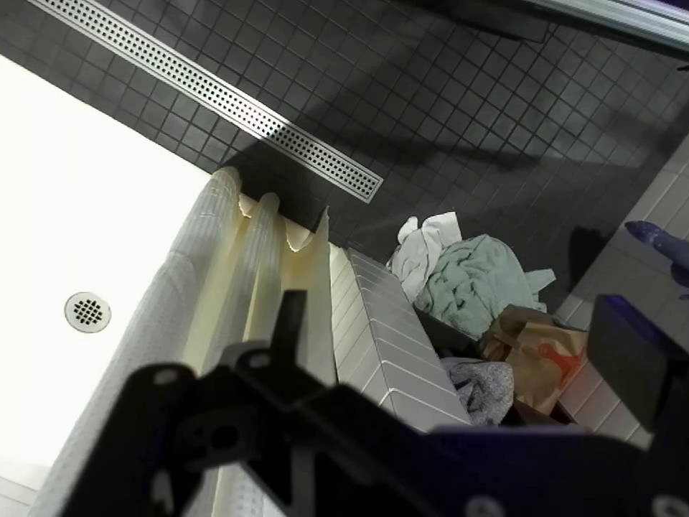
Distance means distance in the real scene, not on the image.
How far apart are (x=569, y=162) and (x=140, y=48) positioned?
4.251 feet

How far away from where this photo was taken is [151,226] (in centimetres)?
132.6

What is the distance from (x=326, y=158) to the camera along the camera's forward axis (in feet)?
5.13

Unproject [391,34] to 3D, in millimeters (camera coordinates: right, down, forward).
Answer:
(132, -629, 1474)

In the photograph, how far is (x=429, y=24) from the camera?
4.836ft

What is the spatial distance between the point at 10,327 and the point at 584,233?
5.575 ft

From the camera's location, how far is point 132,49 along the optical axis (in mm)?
1396

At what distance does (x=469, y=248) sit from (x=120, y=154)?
43.17 inches

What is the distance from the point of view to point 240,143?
1.51 meters

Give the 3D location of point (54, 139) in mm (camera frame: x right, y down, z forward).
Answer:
(-676, -277, 1243)

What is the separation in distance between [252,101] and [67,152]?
1.611ft

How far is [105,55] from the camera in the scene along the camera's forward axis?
1.40 metres

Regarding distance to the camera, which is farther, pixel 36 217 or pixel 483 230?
pixel 483 230

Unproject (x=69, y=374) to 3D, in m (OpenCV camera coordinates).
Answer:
(-0.717, 0.303, 1.392)

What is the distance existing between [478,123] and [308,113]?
50.9cm

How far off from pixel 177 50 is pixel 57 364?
2.915 ft

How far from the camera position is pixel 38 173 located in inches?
49.31

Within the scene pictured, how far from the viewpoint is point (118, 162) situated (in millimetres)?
1281

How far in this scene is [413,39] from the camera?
148.4cm

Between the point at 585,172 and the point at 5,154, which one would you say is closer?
the point at 5,154
